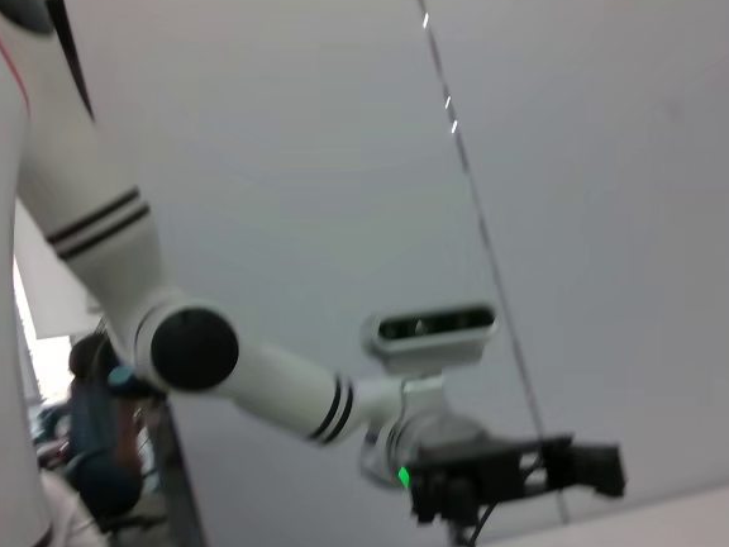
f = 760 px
[request] how far away is the surface at (x=222, y=365) from the camera in this shot
Roughly is fine. Answer in a sentence.
[reply] The distance from the camera to the surface at (x=222, y=365) is 0.51 m.
[request] Who is nearer to the camera, the surface at (x=43, y=179) or the surface at (x=428, y=176)? Answer in a sentence.
[reply] From the camera's viewpoint, the closer of the surface at (x=43, y=179) and the surface at (x=428, y=176) is the surface at (x=43, y=179).
[request] From this vantage point, how far off is the surface at (x=205, y=502)? Roughly is fine. Answer in a sentence.
[reply] From the lens, the surface at (x=205, y=502) is about 0.84 m away.
[request] Depth estimate for the surface at (x=413, y=100), please. Roughly is fine. Answer in a sentence.
[reply] In this image, the depth of the surface at (x=413, y=100) is roughly 0.82 m.
[request] Measure the straight-line distance from the surface at (x=637, y=374) to the surface at (x=222, y=365). Roughly is fine. Answer in a sentence.
[reply] The surface at (x=222, y=365) lies at a distance from the surface at (x=637, y=374) of about 0.52 m.
